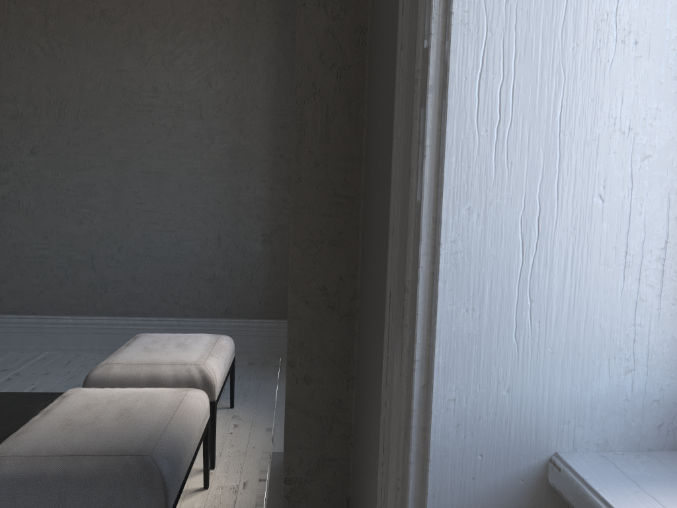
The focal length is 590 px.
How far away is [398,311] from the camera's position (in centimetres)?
86

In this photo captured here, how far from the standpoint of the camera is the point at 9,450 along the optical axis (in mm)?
1717

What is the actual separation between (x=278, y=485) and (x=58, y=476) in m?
0.66

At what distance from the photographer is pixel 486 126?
73 centimetres

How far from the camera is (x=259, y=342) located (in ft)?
15.3

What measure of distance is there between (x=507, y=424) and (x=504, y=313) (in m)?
0.15

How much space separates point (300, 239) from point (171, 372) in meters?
1.35

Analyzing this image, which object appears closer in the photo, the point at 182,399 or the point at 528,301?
the point at 528,301

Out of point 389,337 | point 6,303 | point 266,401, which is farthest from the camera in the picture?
point 6,303

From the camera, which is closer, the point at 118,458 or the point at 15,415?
the point at 118,458

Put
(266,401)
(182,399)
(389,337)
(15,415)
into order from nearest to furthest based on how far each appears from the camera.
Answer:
(389,337) → (182,399) → (15,415) → (266,401)

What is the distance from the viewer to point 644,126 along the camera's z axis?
29.6 inches

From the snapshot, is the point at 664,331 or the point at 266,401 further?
the point at 266,401

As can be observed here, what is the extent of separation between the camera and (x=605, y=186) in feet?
2.47

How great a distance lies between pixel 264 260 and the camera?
4.64 m

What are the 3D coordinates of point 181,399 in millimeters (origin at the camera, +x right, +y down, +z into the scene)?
(-693, 552, 2226)

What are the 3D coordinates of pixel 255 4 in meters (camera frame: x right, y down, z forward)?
(-0.83, -1.90, 4.46)

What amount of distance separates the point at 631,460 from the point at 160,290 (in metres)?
4.27

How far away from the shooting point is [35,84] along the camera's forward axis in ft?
14.2

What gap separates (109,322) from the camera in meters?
4.50

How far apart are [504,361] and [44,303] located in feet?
15.0

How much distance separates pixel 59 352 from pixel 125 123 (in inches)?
71.7

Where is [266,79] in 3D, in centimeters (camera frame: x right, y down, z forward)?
(-75, -135, 452)
